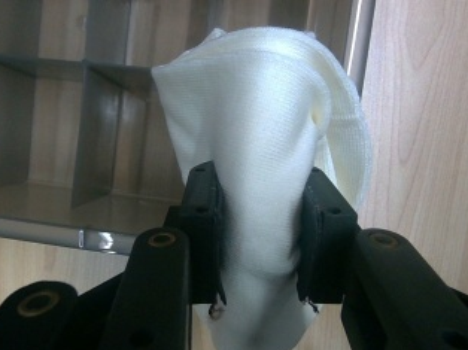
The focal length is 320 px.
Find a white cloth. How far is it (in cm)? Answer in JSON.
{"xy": [260, 99], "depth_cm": 8.7}
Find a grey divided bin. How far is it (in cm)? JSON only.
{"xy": [42, 166], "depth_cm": 21.8}
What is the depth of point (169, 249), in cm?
7.0
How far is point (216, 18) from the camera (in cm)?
20.4
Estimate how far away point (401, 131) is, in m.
0.203
